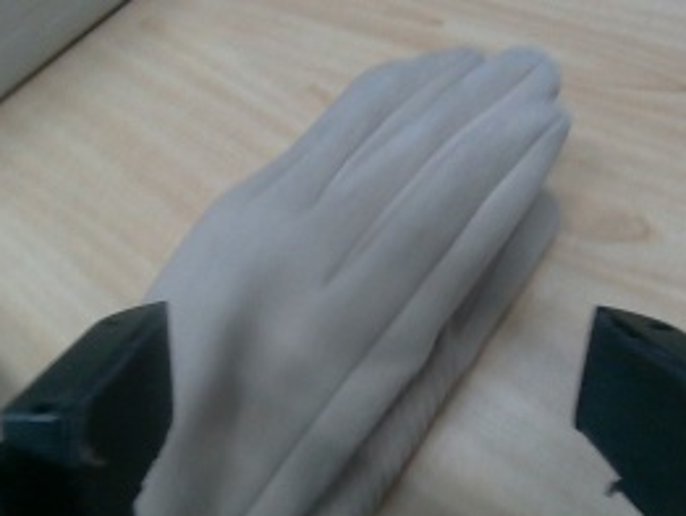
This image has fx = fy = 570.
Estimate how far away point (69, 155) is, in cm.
24.5
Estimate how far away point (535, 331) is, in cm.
16.0
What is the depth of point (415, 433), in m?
0.150
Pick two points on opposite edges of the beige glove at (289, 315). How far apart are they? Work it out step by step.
Real span ≈ 8.5 cm
Edge pixels: (181, 244), (434, 412)
Apparent span = √((434 - 181)² + (412 - 244)²) = 304 px
